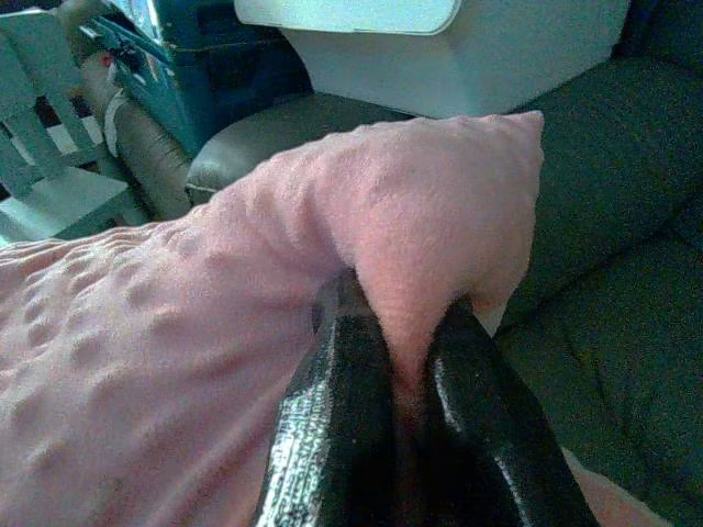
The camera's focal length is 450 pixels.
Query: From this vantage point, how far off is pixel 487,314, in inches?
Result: 3.8
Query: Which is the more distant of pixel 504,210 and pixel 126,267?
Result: pixel 126,267
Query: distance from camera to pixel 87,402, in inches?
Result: 3.8
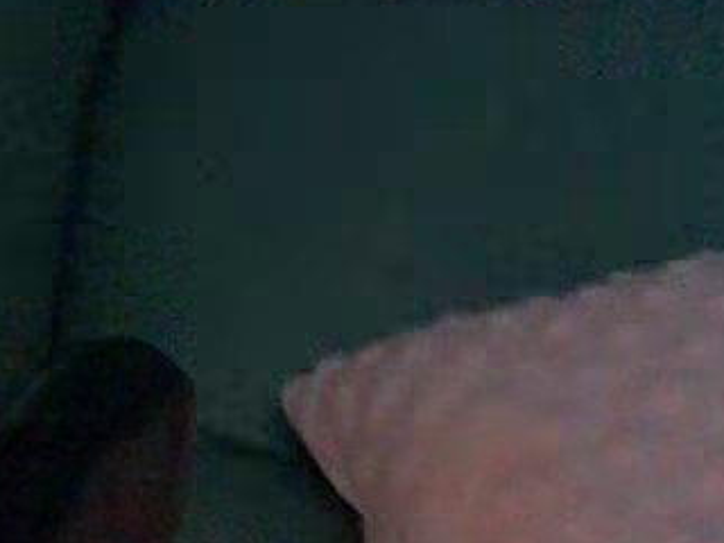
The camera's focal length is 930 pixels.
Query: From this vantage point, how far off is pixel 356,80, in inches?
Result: 14.3
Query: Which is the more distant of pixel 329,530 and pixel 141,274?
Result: pixel 141,274
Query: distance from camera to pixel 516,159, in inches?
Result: 13.1
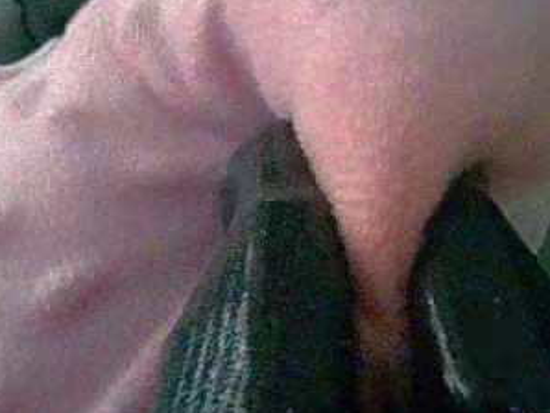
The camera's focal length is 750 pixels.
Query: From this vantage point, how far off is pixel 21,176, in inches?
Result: 4.4
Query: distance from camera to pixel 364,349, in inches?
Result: 2.8
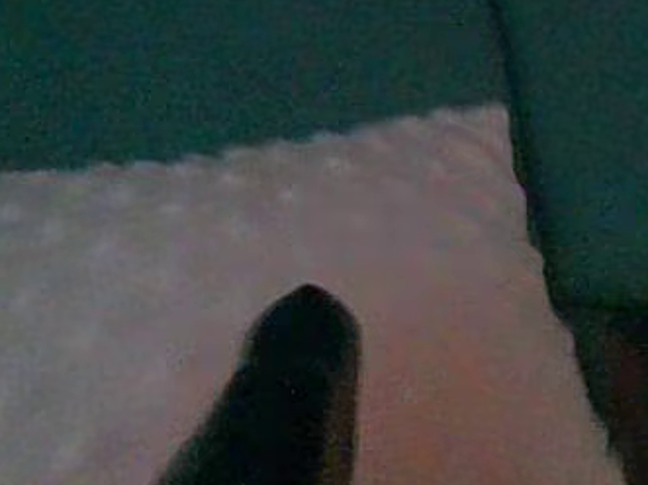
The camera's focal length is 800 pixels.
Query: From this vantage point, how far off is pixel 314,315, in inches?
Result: 3.7
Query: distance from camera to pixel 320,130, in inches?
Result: 11.7
